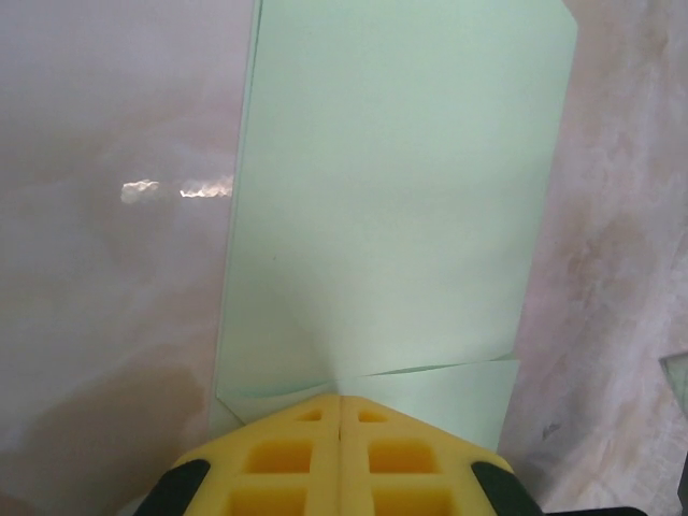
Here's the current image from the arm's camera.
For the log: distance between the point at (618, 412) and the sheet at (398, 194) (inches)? The distance is about 7.7 in.
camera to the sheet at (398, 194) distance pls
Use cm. It's about 9.4 cm away.
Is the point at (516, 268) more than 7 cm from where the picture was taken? yes
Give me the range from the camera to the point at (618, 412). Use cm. The camera is 21.1 cm from the point at (618, 412).
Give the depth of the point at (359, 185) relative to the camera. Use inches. It's roughly 3.4 in from the lens.
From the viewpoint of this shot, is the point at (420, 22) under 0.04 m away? no
